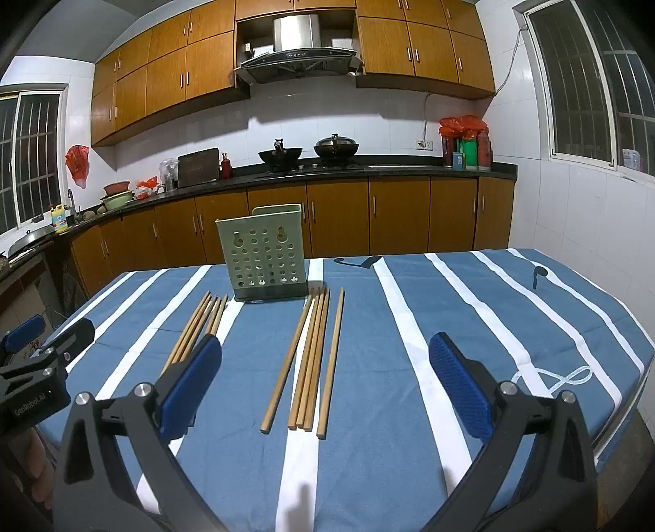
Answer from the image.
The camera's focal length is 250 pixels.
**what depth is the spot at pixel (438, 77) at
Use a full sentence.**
The spot at pixel (438, 77) has a depth from the camera of 1.35 meters.

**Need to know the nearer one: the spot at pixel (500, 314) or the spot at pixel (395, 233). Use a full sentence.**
For the spot at pixel (500, 314) versus the spot at pixel (395, 233), closer to the camera is the spot at pixel (500, 314).

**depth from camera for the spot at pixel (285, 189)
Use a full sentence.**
Looking through the camera, the spot at pixel (285, 189) is about 1.50 meters away.

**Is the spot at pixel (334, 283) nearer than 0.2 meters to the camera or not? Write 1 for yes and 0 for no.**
0

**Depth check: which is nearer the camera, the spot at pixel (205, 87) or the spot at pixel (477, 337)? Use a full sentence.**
Comparing how far the spot at pixel (205, 87) and the spot at pixel (477, 337) are from the camera, the nearer is the spot at pixel (477, 337).

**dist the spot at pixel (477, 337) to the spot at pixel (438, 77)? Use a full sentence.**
The Euclidean distance from the spot at pixel (477, 337) to the spot at pixel (438, 77) measures 1.95 meters.

